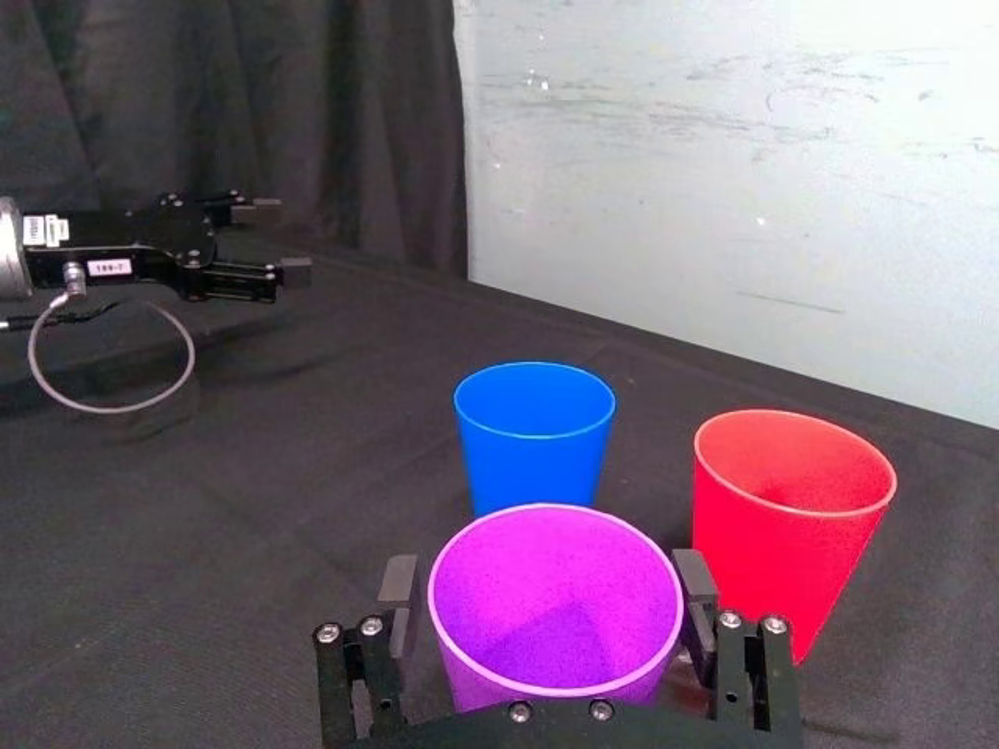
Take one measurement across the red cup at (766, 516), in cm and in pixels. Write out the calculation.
Physical span ≈ 5.8 cm
Opposite edges: (695, 477), (856, 566)
Span in pixels = √((856 − 695)² + (566 − 477)²) = 184 px
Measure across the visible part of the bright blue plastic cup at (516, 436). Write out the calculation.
Physical span ≈ 5.6 cm
Opposite edges: (463, 442), (609, 427)
Span in pixels = √((609 − 463)² + (442 − 427)²) = 147 px
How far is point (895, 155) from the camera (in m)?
0.609
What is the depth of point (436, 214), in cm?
95.4
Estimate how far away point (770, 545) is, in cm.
19.2
